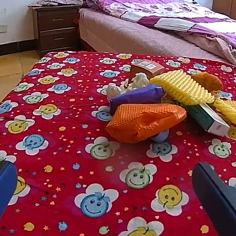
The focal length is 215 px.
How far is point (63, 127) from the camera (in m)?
0.289
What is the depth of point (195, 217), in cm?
17.1
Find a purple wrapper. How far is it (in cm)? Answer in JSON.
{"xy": [136, 97], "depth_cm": 27.6}
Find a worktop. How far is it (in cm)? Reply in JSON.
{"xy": [108, 203], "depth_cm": 18.9}
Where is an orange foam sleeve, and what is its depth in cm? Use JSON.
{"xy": [143, 121], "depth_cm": 23.7}
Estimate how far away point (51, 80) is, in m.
0.408
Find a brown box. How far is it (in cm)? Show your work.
Position in the image: (145, 69)
Edge pixels: (129, 70), (163, 66)
Apparent size = sqrt((163 - 129)^2 + (70 - 66)^2) = 34 px
Physical size: about 5.9 cm
Distance = focal length * physical size / apparent size = 215 * 5.9 / 34 = 37.3 cm
